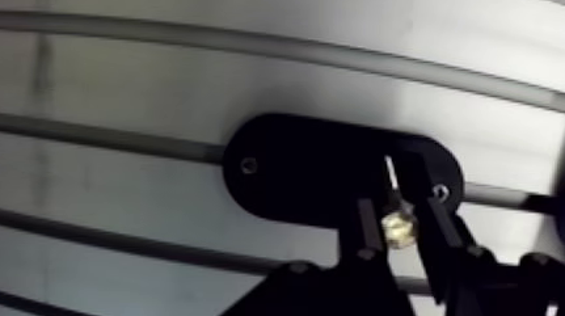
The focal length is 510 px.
how far away is the black oval holder plate at pixel [282, 161] from the camera in this shot
In mm, please. Reply in plain English. Answer: The black oval holder plate at pixel [282, 161] sits about 208 mm away.
Let me know the depth of pixel [53, 138]. In mm, please. Reply in plain English. Answer: I'd say 224 mm.
i need the depth for pixel [46, 298]
In mm, please. Reply in plain English. Answer: Maybe 241 mm.
What's the distance to pixel [261, 54] from the camera position? In mm, please. Reply in plain English. Answer: Looks like 211 mm.
What's the depth of pixel [472, 247] in this frame? In mm, please. Reply in plain English. Answer: Approximately 138 mm.
